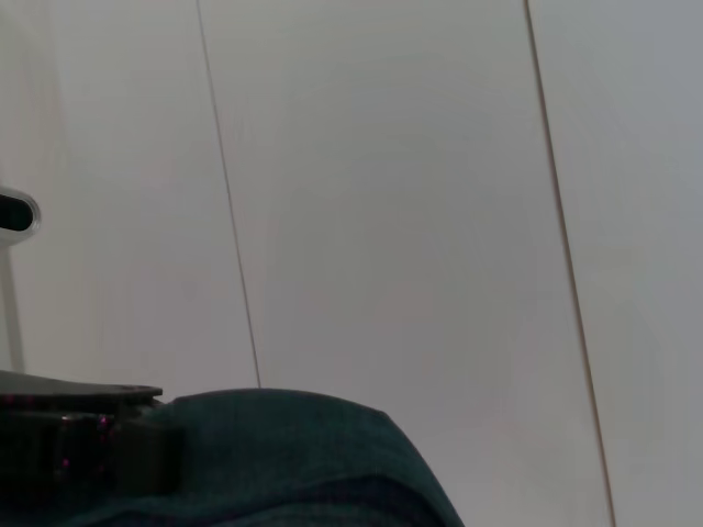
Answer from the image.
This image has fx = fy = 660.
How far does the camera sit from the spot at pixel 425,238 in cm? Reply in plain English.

I'd estimate 49.4 cm.

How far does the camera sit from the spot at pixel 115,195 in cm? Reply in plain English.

I'd estimate 83.6 cm.

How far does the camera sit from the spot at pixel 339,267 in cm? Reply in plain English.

I'd estimate 56.2 cm.

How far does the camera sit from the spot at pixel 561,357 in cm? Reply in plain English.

I'd estimate 43.0 cm.

